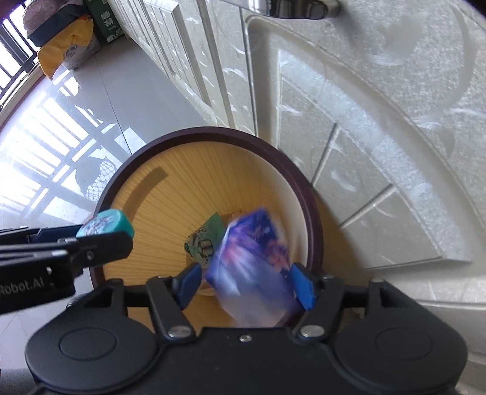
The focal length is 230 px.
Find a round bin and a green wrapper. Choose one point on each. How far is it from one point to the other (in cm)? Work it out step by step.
Round bin: pixel (212, 133), depth ≈ 22.7 cm
Green wrapper: pixel (205, 238), depth ≈ 39.5 cm
Difference across the image ≈ 13.7 cm
Depth difference = 39.5 - 22.7 = 16.8 cm
Total distance = √(difference across the image² + depth difference²) = √(13.7² + 16.8²) = 21.7 cm
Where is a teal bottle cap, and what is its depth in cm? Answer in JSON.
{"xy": [104, 223], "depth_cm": 13.7}
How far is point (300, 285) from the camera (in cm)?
11.0
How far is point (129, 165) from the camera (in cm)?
22.7
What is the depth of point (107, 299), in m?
0.074
